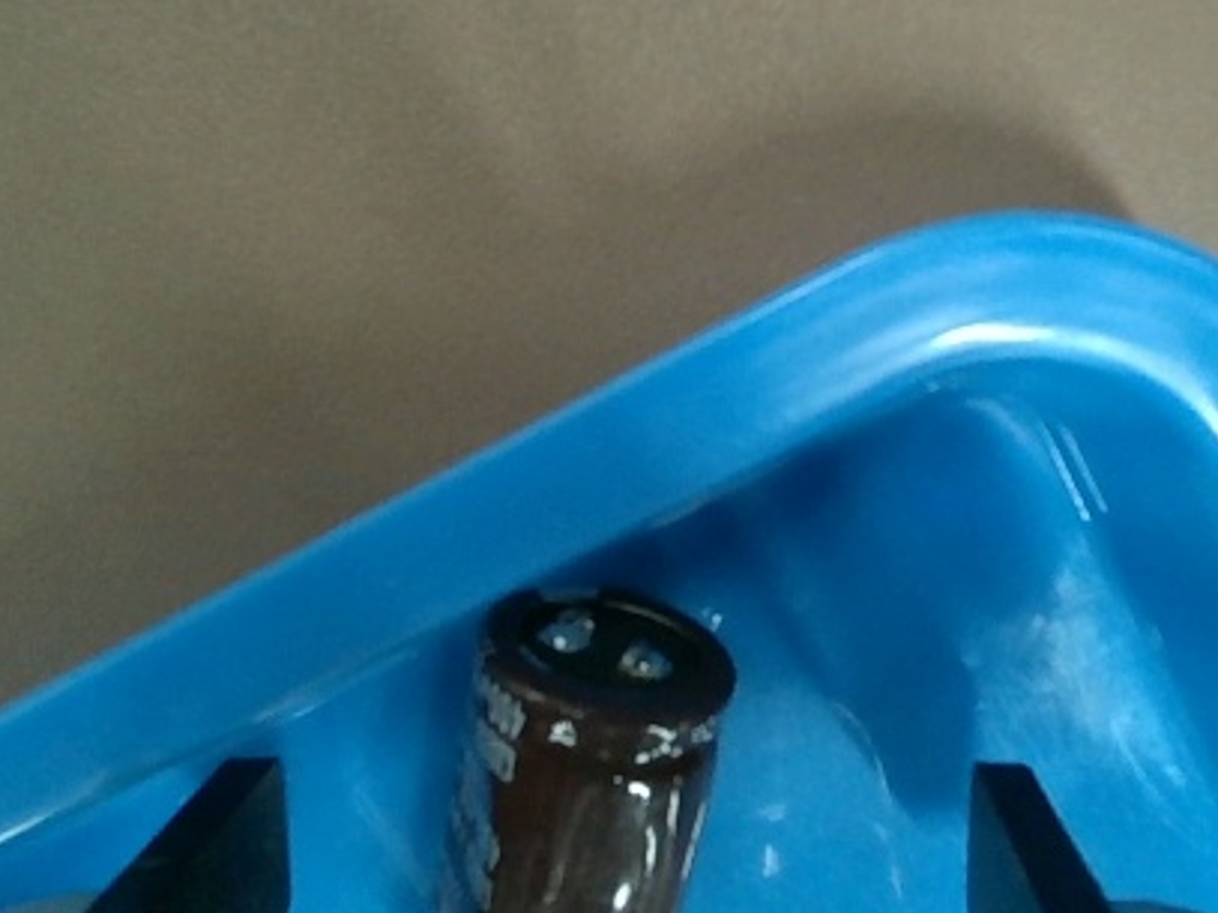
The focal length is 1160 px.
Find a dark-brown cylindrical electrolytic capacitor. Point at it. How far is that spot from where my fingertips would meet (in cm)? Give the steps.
Where the fingertips would meet: at (627, 825), depth ≈ 16.4 cm
Dark-brown cylindrical electrolytic capacitor: at (603, 686), depth ≈ 12.4 cm
Ahead = object depth - fingertip depth = 12.4 - 16.4 = -4.0 cm
Right of the fingertips ≈ 0.0 cm
Down from the fingertips ≈ -3.0 cm
Distance = sqrt(ahead^2 + right^2 + down^2) = sqrt((-4.0)^2 + 0.0^2 + (-3.0)^2) = 5.0 cm
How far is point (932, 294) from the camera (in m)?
0.106
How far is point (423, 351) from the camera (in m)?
0.141
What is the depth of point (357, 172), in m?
0.136
